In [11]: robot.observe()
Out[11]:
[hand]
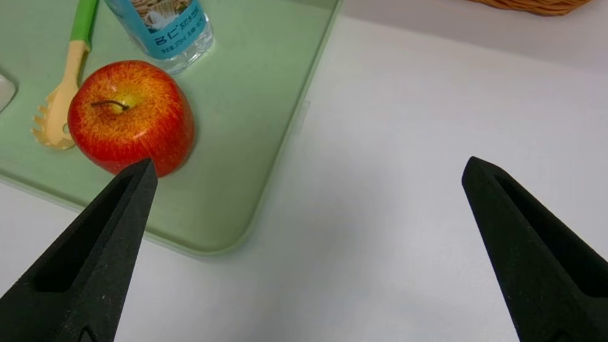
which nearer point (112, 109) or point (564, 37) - point (112, 109)
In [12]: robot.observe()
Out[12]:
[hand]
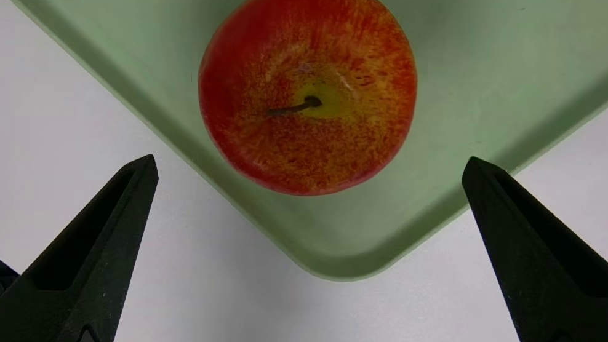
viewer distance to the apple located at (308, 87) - 13.1 cm
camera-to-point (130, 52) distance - 18.9 cm
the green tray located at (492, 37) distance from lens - 18.7 cm
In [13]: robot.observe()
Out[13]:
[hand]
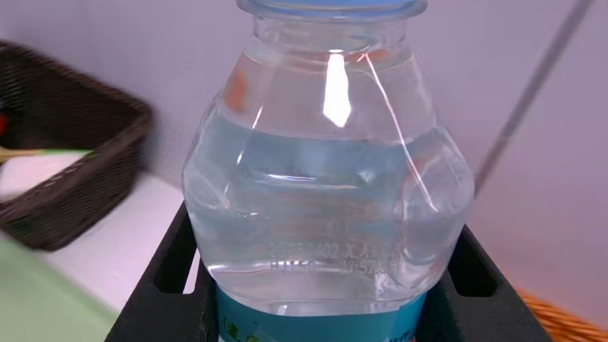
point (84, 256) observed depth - 38.9 cm
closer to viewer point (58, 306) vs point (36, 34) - point (58, 306)
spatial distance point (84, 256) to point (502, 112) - 39.2 cm
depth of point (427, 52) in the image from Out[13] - 26.8 cm
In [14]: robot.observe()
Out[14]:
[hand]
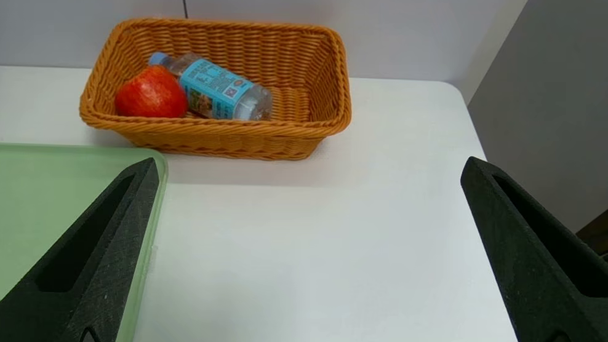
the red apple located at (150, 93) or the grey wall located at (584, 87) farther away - the grey wall
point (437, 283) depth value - 41.8 cm
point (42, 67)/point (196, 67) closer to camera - point (196, 67)
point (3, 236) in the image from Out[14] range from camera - 39.8 cm
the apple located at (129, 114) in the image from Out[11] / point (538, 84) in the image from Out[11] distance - 29.2 cm
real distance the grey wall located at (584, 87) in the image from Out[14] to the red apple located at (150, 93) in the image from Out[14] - 70.3 cm
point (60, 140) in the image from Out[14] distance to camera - 48.9 cm
